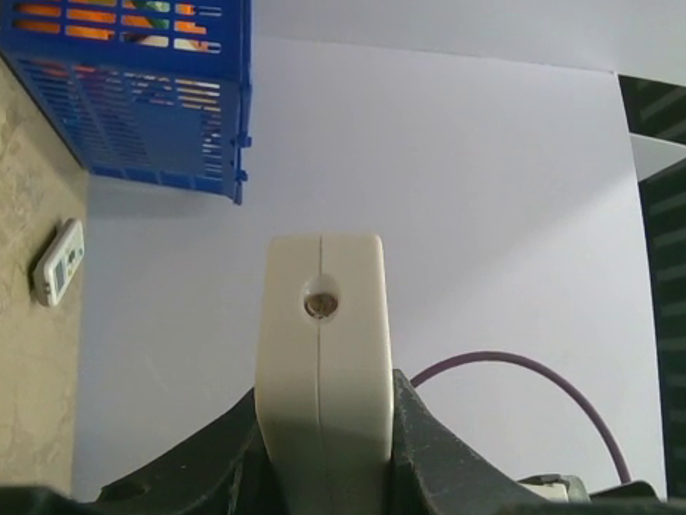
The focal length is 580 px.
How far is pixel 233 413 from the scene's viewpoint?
103mm

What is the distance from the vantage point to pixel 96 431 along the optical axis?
0.790m

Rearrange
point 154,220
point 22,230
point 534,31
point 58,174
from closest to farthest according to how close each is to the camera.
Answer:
point 22,230
point 58,174
point 154,220
point 534,31

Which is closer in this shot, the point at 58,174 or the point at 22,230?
the point at 22,230

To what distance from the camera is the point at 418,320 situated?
89.9 centimetres

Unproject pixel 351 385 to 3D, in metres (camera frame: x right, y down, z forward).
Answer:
(0.001, 0.018, 0.081)

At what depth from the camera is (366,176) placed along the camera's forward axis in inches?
36.73

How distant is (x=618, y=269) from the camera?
3.220 feet

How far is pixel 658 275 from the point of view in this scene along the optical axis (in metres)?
2.531

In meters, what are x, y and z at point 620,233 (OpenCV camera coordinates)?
(0.493, -0.042, 0.997)

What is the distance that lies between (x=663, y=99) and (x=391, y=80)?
6.518 ft

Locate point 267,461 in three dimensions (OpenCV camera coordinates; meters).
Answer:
(-0.012, 0.033, 0.092)

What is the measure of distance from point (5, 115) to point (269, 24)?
499 mm

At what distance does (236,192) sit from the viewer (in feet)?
2.581

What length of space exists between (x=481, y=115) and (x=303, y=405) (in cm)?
98.1

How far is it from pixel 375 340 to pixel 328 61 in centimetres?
93.8

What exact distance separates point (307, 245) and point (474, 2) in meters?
0.876

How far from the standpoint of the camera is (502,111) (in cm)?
100.2

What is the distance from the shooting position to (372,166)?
0.938 meters

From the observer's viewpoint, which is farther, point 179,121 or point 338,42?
point 338,42

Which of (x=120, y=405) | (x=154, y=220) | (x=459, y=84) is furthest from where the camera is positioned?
(x=459, y=84)

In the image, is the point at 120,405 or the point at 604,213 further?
the point at 604,213

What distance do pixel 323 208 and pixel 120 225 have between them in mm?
300
